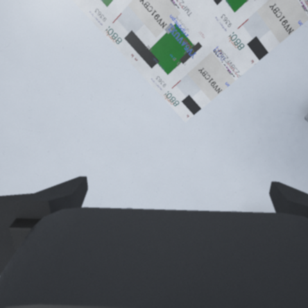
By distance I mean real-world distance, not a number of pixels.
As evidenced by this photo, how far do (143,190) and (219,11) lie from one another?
273mm

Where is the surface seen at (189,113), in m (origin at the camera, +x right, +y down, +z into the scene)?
(0.049, -0.056, 0.397)

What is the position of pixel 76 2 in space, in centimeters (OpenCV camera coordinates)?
(-9.4, -18.3, 35.3)

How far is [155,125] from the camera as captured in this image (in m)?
0.410

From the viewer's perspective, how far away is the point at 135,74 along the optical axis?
382 mm

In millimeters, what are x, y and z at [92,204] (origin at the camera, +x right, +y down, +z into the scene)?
(-101, 83, 481)

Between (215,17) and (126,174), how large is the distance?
0.824 feet

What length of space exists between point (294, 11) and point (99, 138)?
0.985 ft

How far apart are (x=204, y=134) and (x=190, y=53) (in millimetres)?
113

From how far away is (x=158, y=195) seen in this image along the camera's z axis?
1.510 feet

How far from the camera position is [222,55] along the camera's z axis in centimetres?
36.0

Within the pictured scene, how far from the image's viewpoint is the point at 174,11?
0.345m

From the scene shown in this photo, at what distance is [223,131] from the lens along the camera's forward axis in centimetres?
40.2

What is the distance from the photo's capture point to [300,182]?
42.4 cm

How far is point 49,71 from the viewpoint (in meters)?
0.393

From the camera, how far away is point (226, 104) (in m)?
0.386
